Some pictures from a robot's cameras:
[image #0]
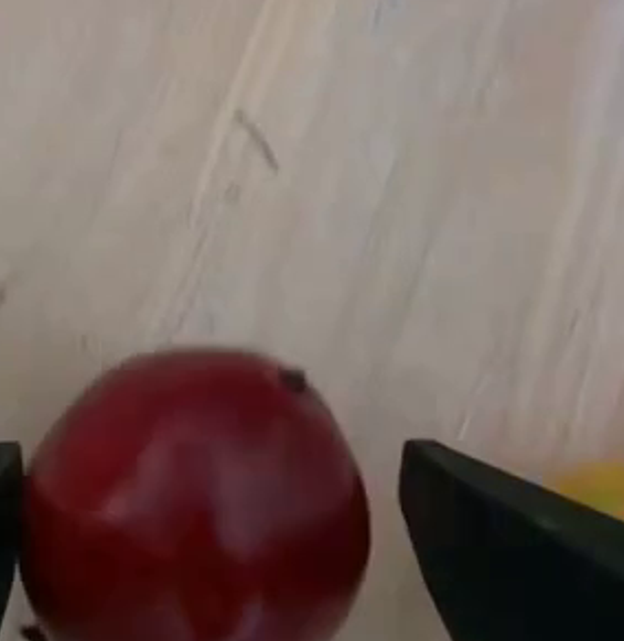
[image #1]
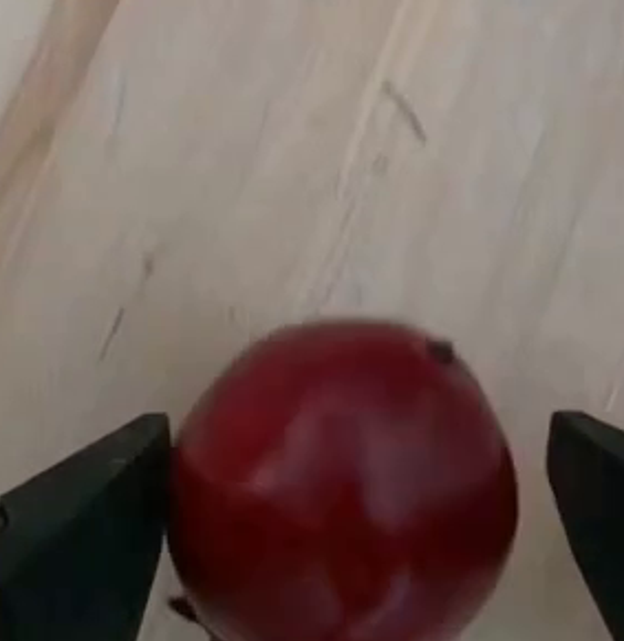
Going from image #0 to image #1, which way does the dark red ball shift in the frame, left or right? Right
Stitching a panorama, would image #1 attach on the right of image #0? No
